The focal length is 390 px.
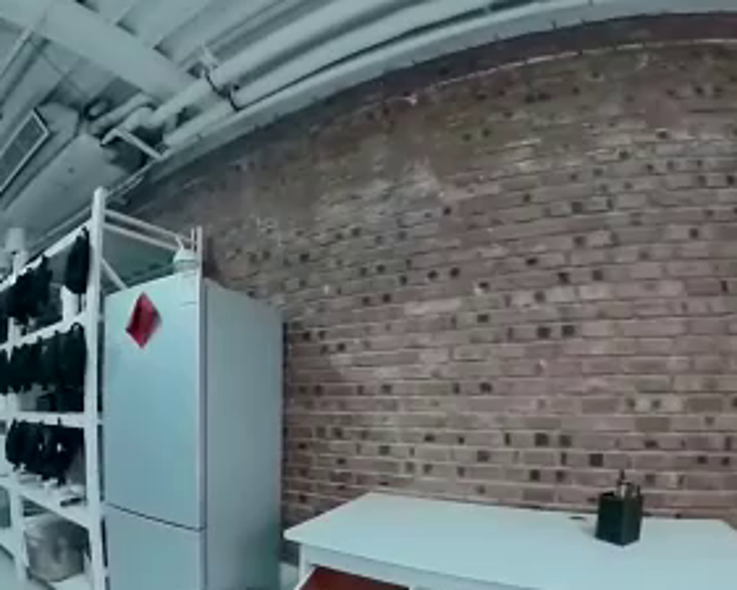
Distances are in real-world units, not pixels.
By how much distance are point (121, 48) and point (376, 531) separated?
234.0 centimetres

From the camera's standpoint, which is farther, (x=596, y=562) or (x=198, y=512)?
(x=198, y=512)

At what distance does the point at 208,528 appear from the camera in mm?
1026

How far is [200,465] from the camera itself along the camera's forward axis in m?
1.046

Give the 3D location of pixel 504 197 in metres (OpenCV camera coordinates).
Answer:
(0.500, -0.359, 1.527)

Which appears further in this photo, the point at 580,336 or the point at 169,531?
the point at 580,336

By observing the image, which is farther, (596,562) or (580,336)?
(580,336)

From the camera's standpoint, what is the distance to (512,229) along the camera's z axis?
1.490 m

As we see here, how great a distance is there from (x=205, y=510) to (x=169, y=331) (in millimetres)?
603

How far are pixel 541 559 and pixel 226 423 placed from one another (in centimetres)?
100.1

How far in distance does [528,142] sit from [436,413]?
105.2 centimetres

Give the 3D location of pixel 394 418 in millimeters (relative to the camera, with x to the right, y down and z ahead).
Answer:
(111, 455, 1475)

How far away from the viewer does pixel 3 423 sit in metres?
1.755

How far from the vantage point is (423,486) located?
1.369m

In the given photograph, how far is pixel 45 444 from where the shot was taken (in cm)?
126.1

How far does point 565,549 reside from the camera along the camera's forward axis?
85.6 cm

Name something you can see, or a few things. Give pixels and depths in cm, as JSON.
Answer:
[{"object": "desk", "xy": [562, 546], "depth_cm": 87.9}]

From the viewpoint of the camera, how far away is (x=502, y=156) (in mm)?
1565
